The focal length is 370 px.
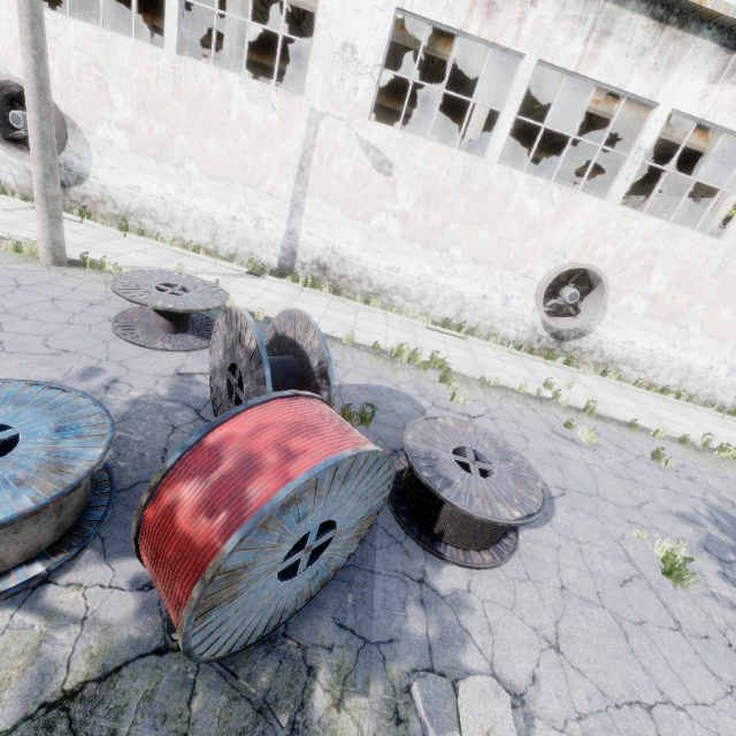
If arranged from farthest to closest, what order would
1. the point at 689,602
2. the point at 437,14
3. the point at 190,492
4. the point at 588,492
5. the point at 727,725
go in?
the point at 437,14
the point at 588,492
the point at 689,602
the point at 727,725
the point at 190,492

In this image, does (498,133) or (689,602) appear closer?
(689,602)

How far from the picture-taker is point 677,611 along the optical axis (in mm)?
5008

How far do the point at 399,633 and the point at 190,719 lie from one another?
1.93 meters

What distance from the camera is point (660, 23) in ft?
31.6

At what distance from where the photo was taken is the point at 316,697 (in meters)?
3.12

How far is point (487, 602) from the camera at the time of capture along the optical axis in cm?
435

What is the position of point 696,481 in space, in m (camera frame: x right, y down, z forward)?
(7.69, 2.65, 8.62)

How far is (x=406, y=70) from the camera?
21.7m

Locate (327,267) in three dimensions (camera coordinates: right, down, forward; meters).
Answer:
(-1.43, -3.53, 12.91)

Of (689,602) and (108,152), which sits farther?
(108,152)

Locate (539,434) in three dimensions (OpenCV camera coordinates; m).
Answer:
(3.94, 1.51, 8.43)

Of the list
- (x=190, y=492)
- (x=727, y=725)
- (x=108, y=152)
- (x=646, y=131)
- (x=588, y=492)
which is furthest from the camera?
(x=108, y=152)

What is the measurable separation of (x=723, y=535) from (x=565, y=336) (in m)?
7.82

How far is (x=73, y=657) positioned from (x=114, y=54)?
1457 centimetres

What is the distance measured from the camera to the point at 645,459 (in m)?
8.79

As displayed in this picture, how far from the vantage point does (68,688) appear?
9.00 ft

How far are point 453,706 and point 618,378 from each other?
45.8ft

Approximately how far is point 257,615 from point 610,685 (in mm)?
3834

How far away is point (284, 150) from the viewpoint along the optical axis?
11.4 metres

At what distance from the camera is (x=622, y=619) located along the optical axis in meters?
4.68

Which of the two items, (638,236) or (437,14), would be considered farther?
(638,236)

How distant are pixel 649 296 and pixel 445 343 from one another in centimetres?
735
